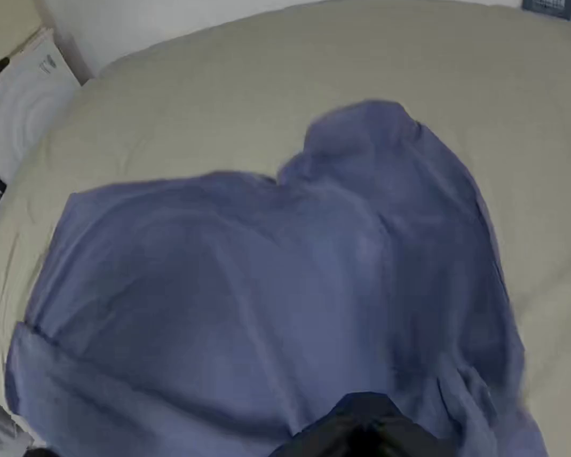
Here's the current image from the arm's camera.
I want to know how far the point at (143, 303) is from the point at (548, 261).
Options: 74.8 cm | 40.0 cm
40.0 cm
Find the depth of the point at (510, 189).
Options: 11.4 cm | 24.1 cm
24.1 cm
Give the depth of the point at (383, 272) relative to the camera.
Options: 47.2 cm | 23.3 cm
23.3 cm
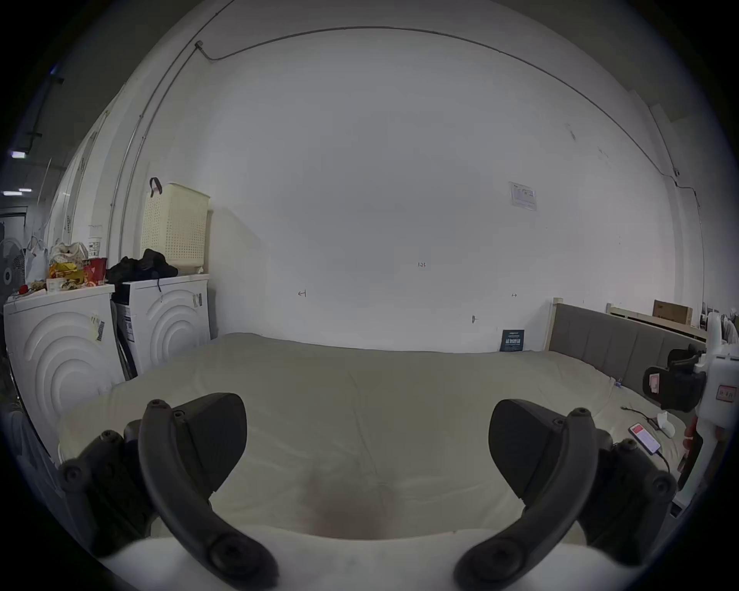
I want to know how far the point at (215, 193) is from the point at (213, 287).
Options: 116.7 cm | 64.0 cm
64.0 cm
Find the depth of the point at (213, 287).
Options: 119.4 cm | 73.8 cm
119.4 cm
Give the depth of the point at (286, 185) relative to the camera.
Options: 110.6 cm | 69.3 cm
110.6 cm
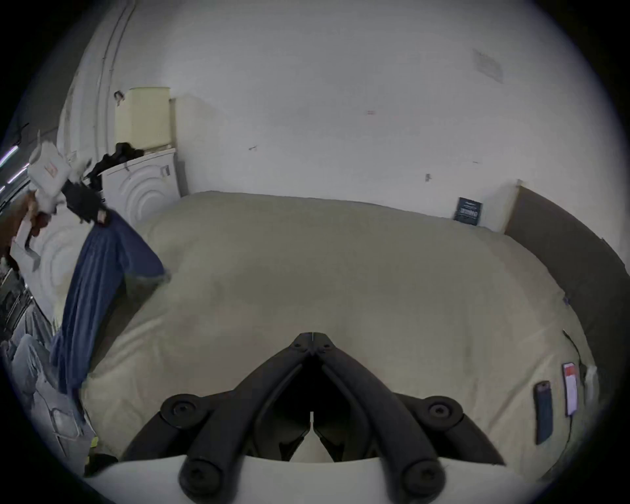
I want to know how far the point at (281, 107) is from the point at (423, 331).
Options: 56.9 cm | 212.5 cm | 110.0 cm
110.0 cm
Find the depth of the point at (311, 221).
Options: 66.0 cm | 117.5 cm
66.0 cm
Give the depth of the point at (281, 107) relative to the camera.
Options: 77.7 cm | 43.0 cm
77.7 cm
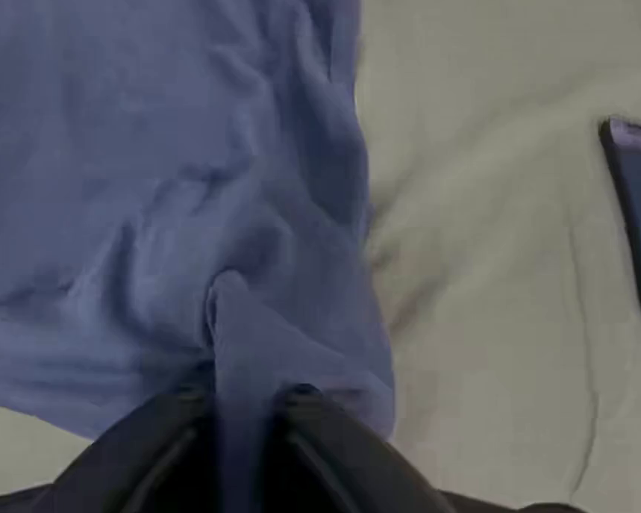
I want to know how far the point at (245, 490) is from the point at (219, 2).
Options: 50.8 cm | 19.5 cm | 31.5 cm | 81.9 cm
31.5 cm
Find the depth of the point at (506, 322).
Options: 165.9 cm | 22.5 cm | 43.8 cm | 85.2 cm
22.5 cm
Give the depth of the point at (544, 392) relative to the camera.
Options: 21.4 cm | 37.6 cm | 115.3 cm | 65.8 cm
21.4 cm
